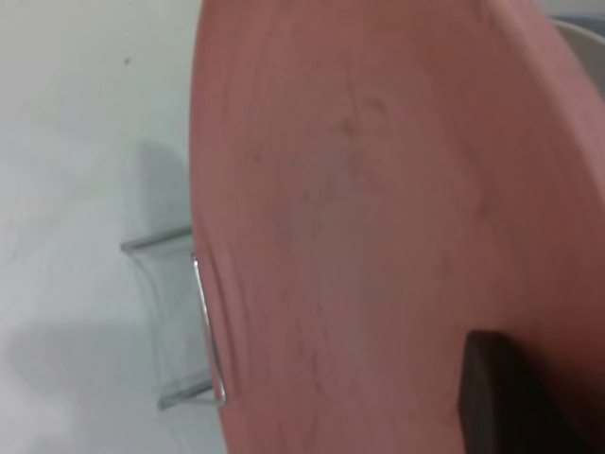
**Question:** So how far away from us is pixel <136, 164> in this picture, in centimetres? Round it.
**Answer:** 33

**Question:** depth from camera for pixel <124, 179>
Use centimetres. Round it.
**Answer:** 33

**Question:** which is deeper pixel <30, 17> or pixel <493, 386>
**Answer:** pixel <30, 17>

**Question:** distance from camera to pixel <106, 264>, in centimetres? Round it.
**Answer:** 32

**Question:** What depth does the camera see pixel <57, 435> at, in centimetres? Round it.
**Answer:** 30

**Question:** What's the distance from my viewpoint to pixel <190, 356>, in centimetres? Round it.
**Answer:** 33

